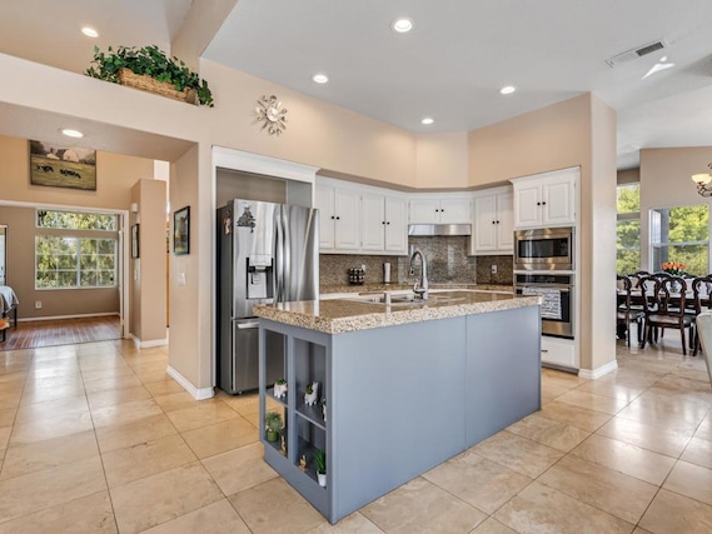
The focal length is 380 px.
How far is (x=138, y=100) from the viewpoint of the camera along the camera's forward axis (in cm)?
305

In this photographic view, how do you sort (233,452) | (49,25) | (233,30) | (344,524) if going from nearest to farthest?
1. (344,524)
2. (233,452)
3. (233,30)
4. (49,25)

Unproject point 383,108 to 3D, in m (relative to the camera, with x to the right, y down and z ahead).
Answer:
(0.32, -1.87, 4.47)

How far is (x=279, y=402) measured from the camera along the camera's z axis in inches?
85.0

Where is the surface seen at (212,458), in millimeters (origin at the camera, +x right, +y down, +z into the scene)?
(-888, 1180, 2342)

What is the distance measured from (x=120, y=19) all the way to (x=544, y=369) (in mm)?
5730

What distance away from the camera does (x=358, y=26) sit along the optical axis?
291cm

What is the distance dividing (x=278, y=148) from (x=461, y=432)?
305cm

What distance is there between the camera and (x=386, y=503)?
1877mm

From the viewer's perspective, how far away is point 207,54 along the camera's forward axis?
3.31 meters

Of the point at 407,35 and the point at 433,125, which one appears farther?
the point at 433,125

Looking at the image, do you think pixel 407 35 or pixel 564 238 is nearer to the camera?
pixel 407 35

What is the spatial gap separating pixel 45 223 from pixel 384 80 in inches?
334

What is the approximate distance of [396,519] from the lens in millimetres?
1755

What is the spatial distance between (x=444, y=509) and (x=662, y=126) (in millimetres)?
6740

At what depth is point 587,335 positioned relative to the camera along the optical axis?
3.99 meters

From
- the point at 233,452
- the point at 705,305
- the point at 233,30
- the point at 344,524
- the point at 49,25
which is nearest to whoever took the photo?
the point at 344,524

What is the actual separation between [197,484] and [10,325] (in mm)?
7968

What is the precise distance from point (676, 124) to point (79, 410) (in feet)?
27.1

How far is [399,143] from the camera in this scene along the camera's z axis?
16.8 feet

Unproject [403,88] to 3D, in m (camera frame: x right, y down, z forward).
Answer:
(0.49, -1.86, 3.95)

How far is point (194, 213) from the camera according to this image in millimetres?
3476

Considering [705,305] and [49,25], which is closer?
[49,25]
